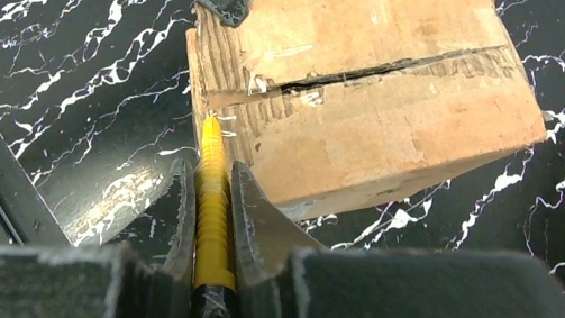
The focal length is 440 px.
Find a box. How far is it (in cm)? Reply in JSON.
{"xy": [358, 94], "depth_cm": 21.9}
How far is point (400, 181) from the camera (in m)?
0.237
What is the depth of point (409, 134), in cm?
21.1
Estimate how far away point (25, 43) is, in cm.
48.9
